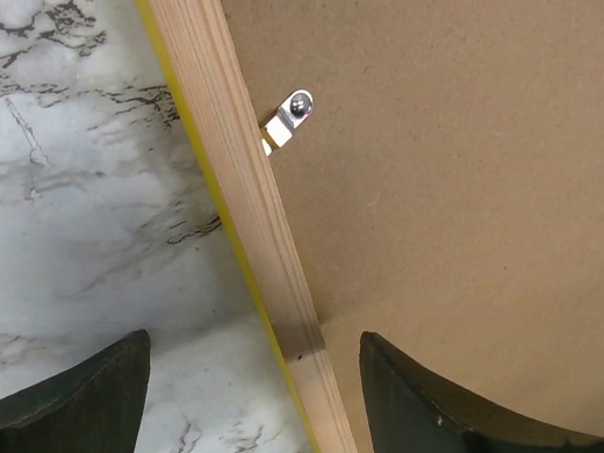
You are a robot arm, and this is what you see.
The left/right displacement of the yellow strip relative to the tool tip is 13 millimeters to the left.
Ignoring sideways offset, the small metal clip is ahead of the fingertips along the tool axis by 37 millimeters.
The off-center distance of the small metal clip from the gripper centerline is 13 millimeters to the right.
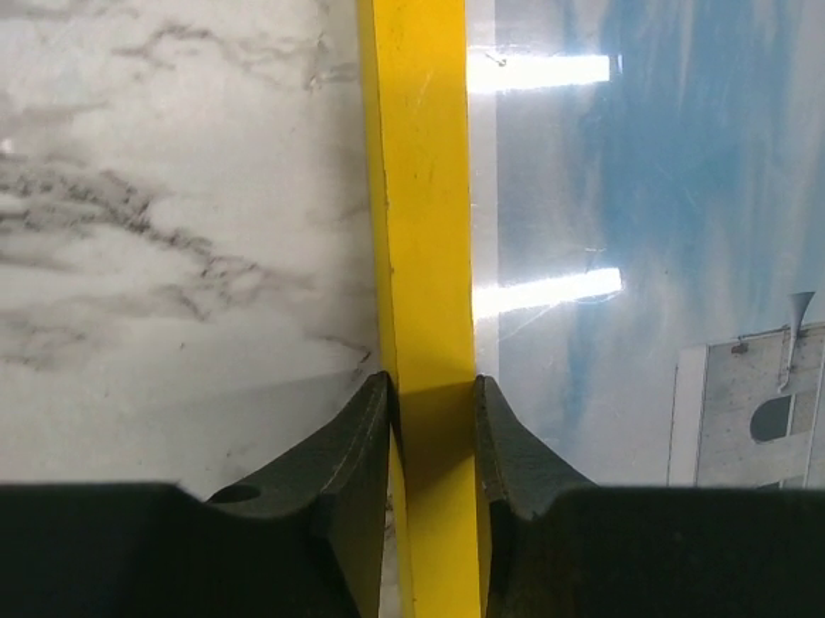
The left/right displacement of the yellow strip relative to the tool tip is 3 millimeters to the left.
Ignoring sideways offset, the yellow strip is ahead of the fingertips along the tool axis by 41 millimeters.
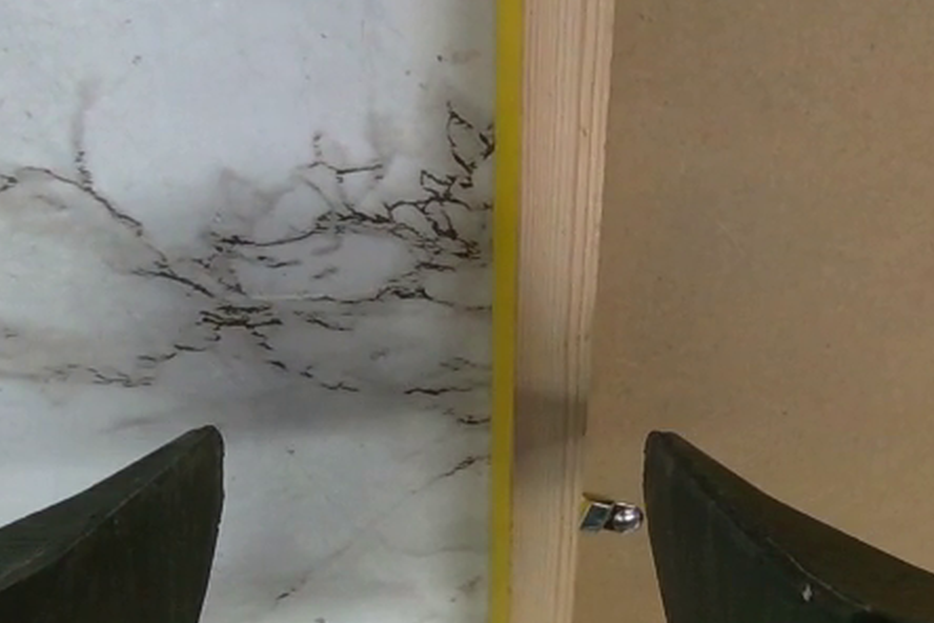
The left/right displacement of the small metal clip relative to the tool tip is 36 millimeters to the right.
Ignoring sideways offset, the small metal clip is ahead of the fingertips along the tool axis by 7 millimeters.
